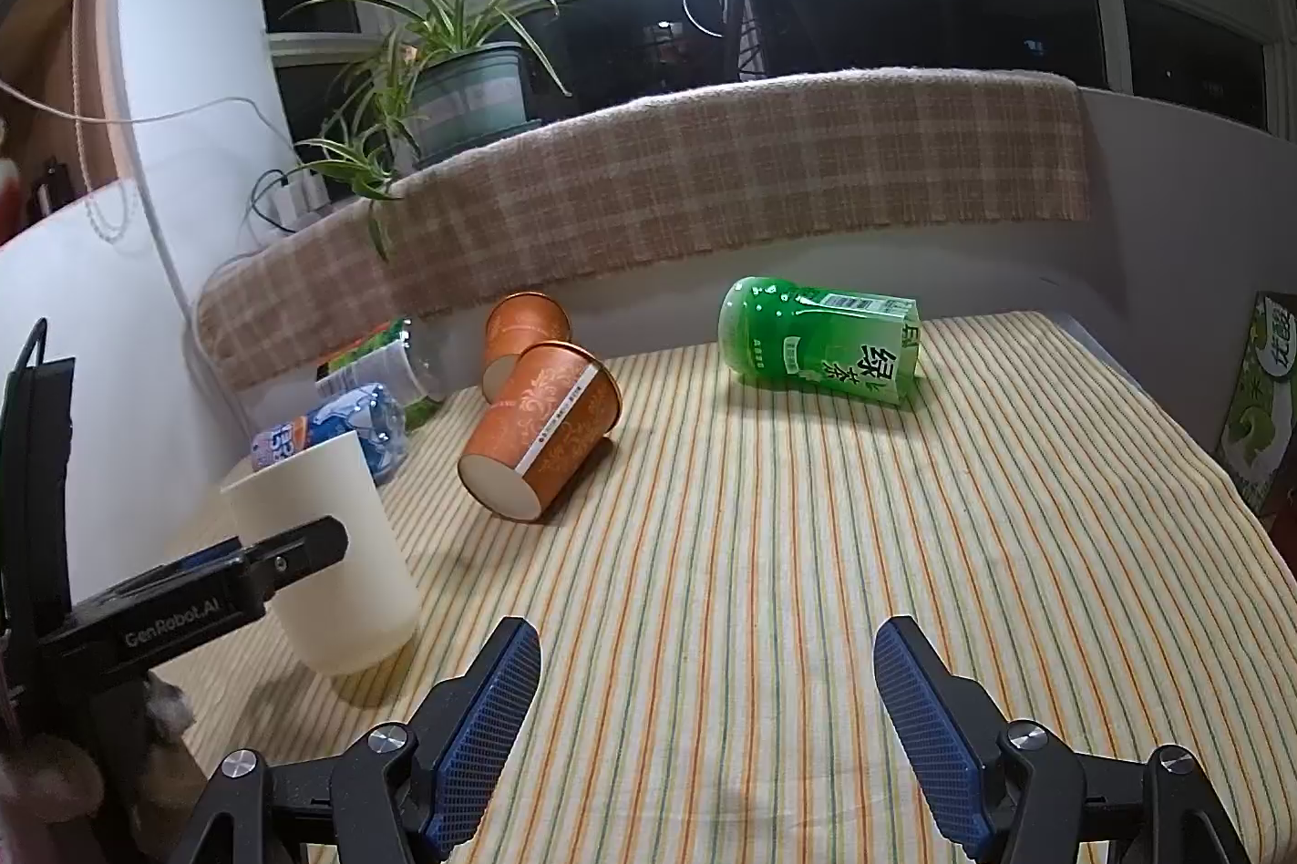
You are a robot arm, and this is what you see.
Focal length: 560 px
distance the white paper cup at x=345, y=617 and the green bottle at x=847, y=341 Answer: Roughly 286 mm in a straight line.
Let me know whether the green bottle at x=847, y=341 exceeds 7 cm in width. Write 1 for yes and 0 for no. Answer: 0
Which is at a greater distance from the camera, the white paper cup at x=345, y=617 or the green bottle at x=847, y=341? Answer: Probably the green bottle.
